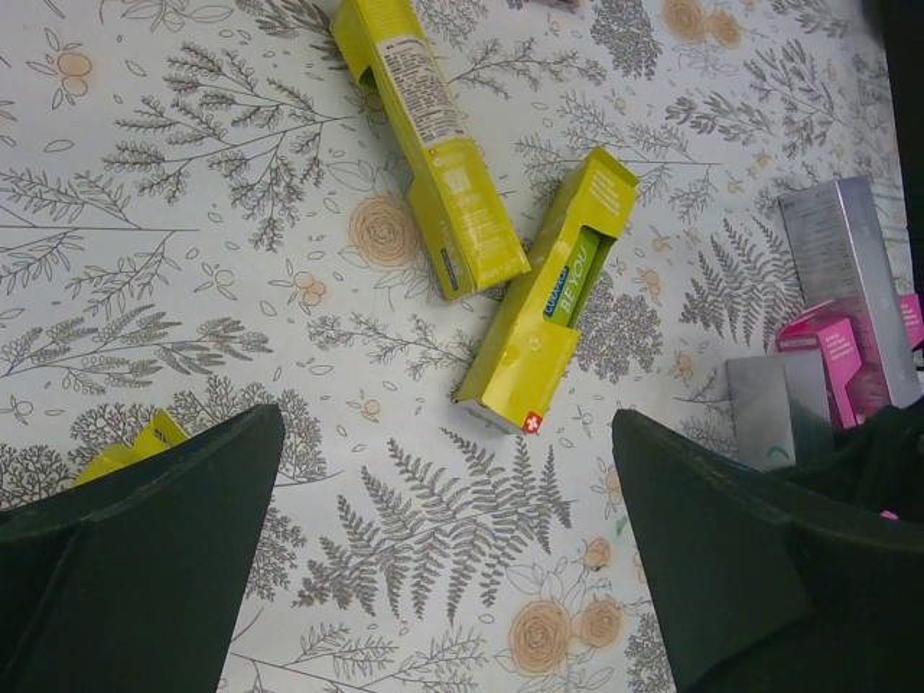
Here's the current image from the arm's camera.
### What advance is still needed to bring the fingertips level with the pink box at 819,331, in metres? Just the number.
0.173

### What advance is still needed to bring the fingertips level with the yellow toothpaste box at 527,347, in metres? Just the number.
0.104

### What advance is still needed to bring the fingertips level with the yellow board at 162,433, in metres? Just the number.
0.045

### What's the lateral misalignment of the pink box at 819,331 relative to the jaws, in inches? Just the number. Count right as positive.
9.8

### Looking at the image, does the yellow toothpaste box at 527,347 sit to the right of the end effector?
yes

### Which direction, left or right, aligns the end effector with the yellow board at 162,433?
left

